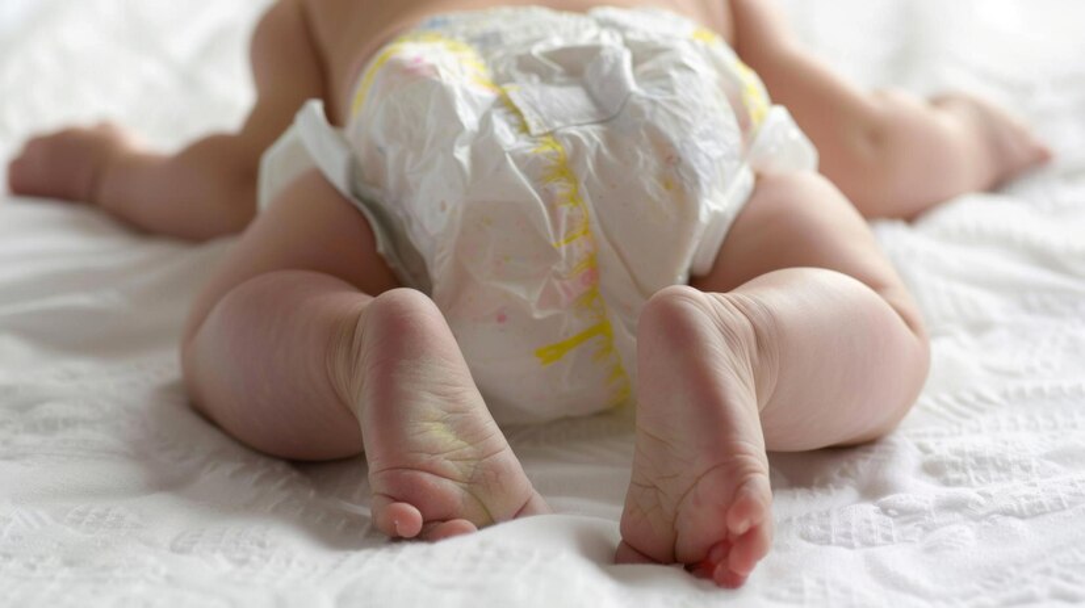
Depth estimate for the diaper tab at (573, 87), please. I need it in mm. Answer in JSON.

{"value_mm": 788}

